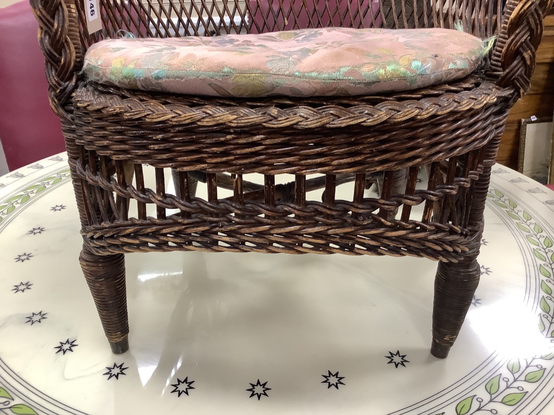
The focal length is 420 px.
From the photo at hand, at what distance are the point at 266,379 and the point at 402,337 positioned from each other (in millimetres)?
251

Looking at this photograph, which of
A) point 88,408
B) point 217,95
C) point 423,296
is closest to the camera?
point 217,95

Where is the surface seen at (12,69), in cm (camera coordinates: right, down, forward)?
(-80, -42, 128)

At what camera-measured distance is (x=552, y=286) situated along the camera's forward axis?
2.77 feet

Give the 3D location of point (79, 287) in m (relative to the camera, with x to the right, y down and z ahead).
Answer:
(-0.41, 0.17, 0.87)

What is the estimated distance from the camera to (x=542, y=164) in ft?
5.01

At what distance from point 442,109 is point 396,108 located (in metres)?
0.05

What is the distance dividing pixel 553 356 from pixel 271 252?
509mm

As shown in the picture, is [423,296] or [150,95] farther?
[423,296]

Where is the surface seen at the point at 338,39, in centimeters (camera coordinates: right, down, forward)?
(10, -27, 67)

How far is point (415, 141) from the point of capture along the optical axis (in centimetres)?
48

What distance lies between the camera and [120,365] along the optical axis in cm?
69

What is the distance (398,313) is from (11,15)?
135 cm

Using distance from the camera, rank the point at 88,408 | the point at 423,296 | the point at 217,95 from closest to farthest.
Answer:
the point at 217,95 → the point at 88,408 → the point at 423,296

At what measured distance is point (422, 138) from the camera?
0.48m

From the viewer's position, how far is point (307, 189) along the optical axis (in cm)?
78

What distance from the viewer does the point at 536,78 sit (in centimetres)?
138

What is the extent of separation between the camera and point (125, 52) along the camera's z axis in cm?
52

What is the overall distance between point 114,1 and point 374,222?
69cm

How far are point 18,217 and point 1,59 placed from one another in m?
0.51

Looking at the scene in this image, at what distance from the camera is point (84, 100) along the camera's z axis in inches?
19.7

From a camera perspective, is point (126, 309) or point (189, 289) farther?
point (189, 289)

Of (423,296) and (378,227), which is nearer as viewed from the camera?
(378,227)
